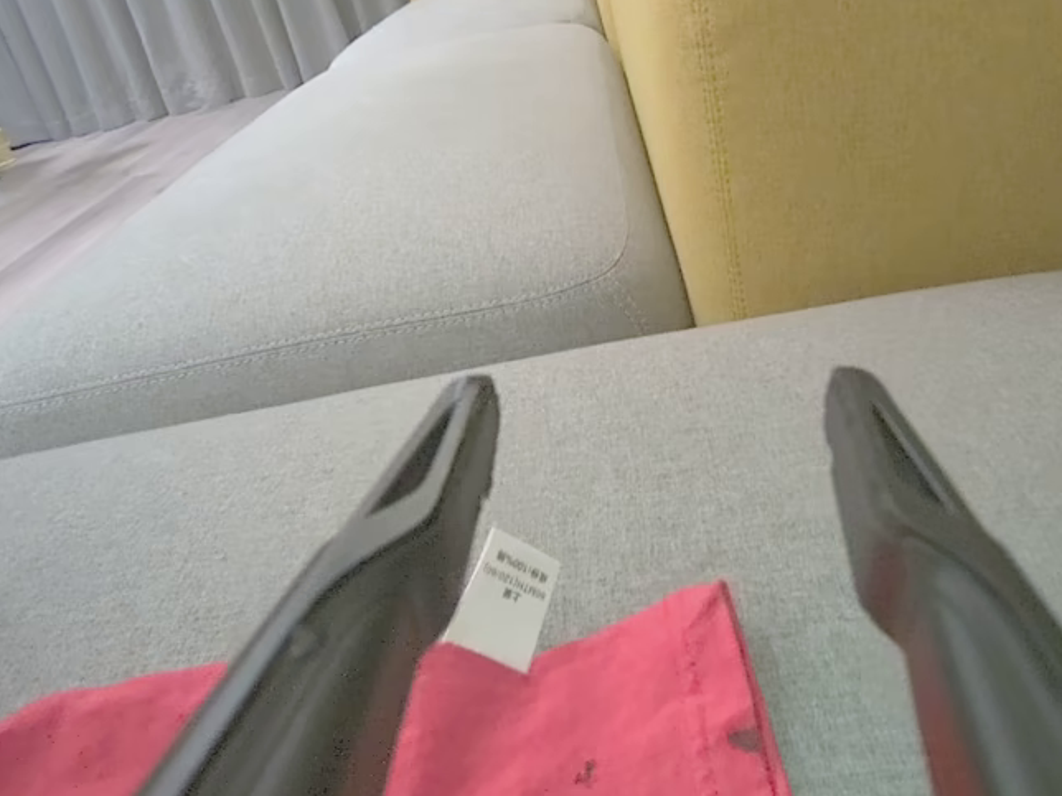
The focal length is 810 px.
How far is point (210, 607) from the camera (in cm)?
26.1
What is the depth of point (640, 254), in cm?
59.9
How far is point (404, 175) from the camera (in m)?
0.71
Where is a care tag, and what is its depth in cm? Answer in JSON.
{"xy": [507, 599], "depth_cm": 21.9}
